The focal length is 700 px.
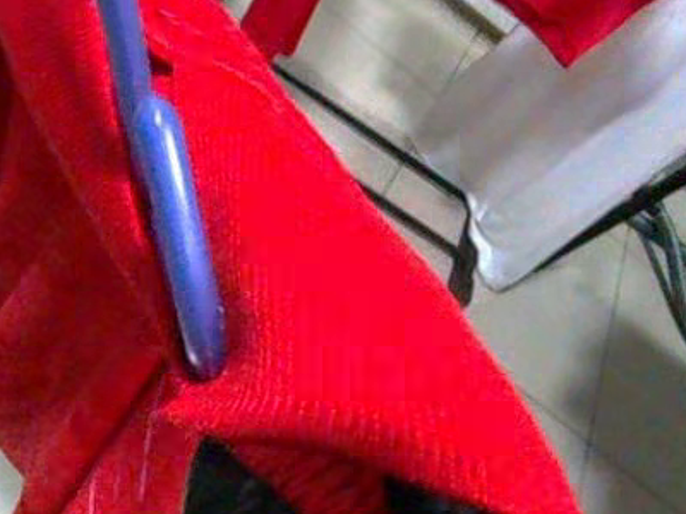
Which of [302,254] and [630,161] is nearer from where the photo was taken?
[302,254]

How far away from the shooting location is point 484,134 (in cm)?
113.8

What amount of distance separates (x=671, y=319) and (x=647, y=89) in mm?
609

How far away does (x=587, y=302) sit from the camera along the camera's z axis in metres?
1.289

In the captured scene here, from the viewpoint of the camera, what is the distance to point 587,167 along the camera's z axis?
1.010 m

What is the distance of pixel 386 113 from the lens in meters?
1.275

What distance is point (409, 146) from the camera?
1252 mm

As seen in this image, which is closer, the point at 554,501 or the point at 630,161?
the point at 554,501

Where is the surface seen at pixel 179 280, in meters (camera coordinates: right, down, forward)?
(-0.018, 0.003, 0.074)

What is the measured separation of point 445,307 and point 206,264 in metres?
0.026

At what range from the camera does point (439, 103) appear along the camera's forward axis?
3.811 feet

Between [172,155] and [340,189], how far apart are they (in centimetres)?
2.2

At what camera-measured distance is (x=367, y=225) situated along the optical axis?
0.084 meters

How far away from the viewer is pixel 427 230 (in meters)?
1.167

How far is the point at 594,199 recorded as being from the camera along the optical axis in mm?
1008

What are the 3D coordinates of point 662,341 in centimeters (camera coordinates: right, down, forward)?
(59.7, 15.9, 133.1)

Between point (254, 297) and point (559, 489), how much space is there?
0.035m

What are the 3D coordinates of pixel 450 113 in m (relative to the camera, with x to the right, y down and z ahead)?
(0.176, -0.238, 1.158)

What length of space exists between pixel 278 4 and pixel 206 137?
872 millimetres
